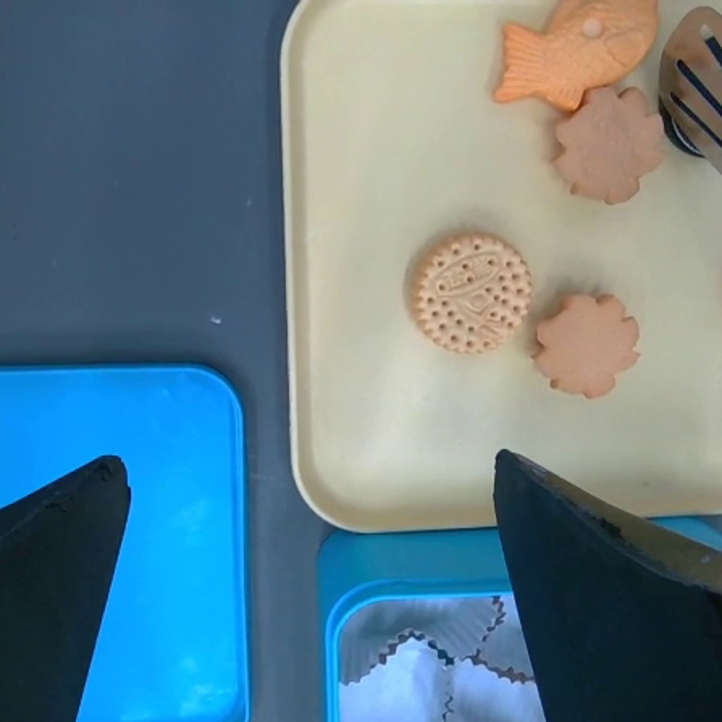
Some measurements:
[request] Starting above the round dotted orange cookie seen at (474,283), does the gripper need to move left in the image to reach the fish-shaped orange cookie seen at (595,41)?
[reply] no
[request] If y counts upward from the bottom of the image, does max(y of the round dotted orange cookie seen at (474,283), y of the fish-shaped orange cookie seen at (595,41)) equal the y of the round dotted orange cookie seen at (474,283)?
[reply] no
[request] Suppose you stand behind the camera facing the same way. Which shoulder, left or right, is the round dotted orange cookie seen at (474,283) closer to?
[reply] right
